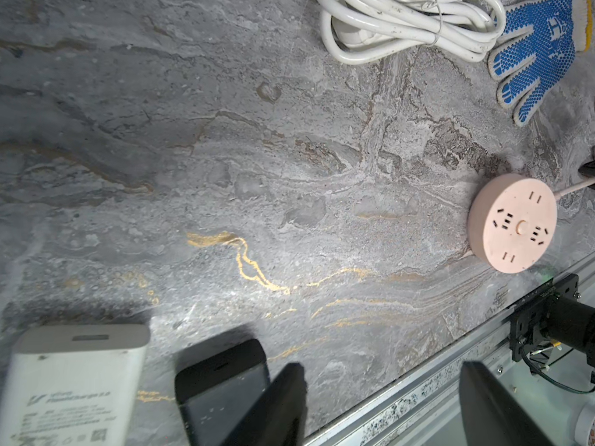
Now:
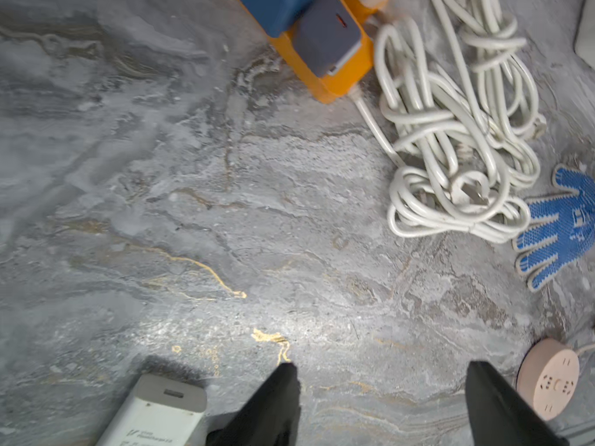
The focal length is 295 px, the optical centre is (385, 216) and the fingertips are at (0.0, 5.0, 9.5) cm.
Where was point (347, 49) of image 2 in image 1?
out of view
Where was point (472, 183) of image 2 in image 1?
out of view
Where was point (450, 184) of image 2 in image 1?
out of view
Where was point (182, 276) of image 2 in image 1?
[27, 176]
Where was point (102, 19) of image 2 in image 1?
out of view
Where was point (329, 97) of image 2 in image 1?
out of view
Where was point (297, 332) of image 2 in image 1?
[252, 226]
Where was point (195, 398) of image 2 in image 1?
[129, 336]
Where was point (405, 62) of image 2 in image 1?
out of view
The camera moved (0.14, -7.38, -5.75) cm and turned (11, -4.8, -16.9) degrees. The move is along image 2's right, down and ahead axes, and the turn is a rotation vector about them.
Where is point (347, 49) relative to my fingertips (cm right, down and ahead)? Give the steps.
Match in image 1: out of view, so can't triangulate
Depth by eye ≈ 17.4 cm
Right of the camera ≈ -2.2 cm
Down from the camera ≈ -9.2 cm
Offset = (right, down, depth) − fingertips = (-2.2, -9.2, 17.4) − (0.0, 5.0, 9.5) = (-2.2, -14.2, 7.9) cm
Between the fingers? no
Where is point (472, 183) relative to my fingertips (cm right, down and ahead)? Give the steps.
Match in image 1: out of view, so can't triangulate
Depth by eye ≈ 24.4 cm
Right of the camera ≈ 7.2 cm
Down from the camera ≈ -2.5 cm
Offset = (right, down, depth) − fingertips = (7.2, -2.5, 24.4) − (0.0, 5.0, 9.5) = (7.2, -7.5, 14.9) cm
Between the fingers? no
